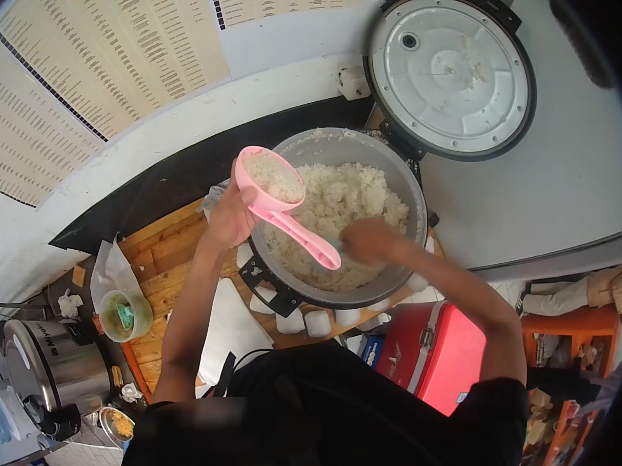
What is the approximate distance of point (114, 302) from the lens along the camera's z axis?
570 millimetres

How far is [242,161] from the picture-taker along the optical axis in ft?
0.87

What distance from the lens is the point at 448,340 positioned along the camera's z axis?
47.0 centimetres

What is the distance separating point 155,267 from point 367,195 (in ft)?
2.27

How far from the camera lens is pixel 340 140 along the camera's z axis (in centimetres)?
49.2

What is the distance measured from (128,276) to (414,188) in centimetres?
89.6

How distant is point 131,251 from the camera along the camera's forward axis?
2.224 ft

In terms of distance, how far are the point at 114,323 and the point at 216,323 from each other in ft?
1.34

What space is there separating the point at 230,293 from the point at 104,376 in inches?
23.20

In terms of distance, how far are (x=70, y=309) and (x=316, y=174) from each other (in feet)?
3.39

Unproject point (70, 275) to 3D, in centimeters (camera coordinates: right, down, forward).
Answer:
(-98.2, 16.8, 59.1)

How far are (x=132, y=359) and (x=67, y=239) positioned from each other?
0.49 metres

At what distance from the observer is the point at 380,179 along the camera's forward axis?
0.53 meters

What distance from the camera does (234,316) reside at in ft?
2.12

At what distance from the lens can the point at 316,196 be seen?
1.971ft

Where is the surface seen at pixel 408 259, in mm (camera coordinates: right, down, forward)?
(155, 41, 355)

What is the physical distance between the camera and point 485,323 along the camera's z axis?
285 millimetres

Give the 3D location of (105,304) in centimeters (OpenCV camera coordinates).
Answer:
(-65.5, 23.1, 52.9)
